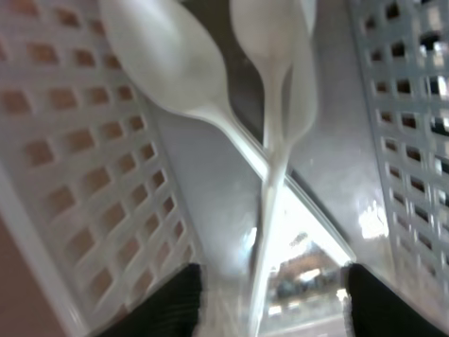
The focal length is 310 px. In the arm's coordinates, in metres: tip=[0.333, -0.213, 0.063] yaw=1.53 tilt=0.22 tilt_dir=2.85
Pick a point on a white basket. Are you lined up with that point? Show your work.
White basket: pixel (420, 142)
Where the gripper would land: (261, 203)
Gap right in the picture ~ 0.059 m
Gap up in the picture ~ 0.038 m
Picture right, in the arm's axes = (cos(yaw), sin(yaw)) = (cos(1.53), sin(1.53)) = (0.041, 0.999)
Picture up, in the arm's axes = (-sin(yaw), cos(yaw)) = (-0.999, 0.041)
Move = gap right * picture right + gap up * picture up = 0.059 * (0.041, 0.999) + 0.038 * (-0.999, 0.041) = (-0.036, 0.060) m
New position = tip + move = (0.333, -0.213) + (-0.036, 0.060) = (0.297, -0.153) m
Distance to move = sqrt((-0.036)**2 + 0.060**2) = 0.070 m
Lined up (within 0.02 m)? 0.070 >= 0.02, so no
